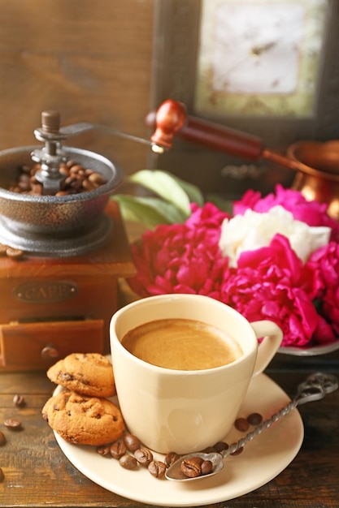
- width of the white coffee cup seen at (186,392)? [millimetres] Reply in plain English.
- Measured across, the white coffee cup seen at (186,392) comes to 91 millimeters.
- Range to the chocolate chip cookie seen at (84,419)? [millimetres] Reply in plain English.
- The photo places the chocolate chip cookie seen at (84,419) at a depth of 562 millimeters.
- The chocolate chip cookie seen at (84,419) — real length? [millimetres] Reply in plain English.
- The estimate for the length of the chocolate chip cookie seen at (84,419) is 48 millimeters.
